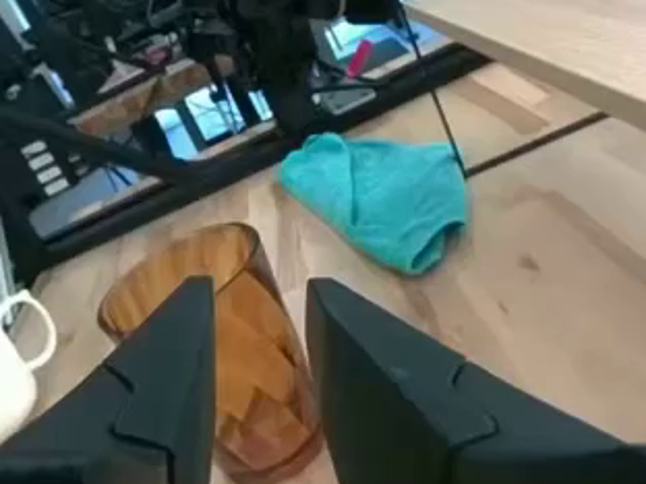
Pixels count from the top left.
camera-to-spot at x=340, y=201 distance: 56 centimeters.
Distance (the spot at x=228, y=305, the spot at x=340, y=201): 28 centimeters.
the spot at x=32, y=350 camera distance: 60 centimeters.
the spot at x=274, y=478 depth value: 35 centimeters.
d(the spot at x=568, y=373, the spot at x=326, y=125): 46 centimeters.
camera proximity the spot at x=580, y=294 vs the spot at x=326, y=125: The spot at x=580, y=294.
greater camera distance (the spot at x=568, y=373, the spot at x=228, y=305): The spot at x=568, y=373.
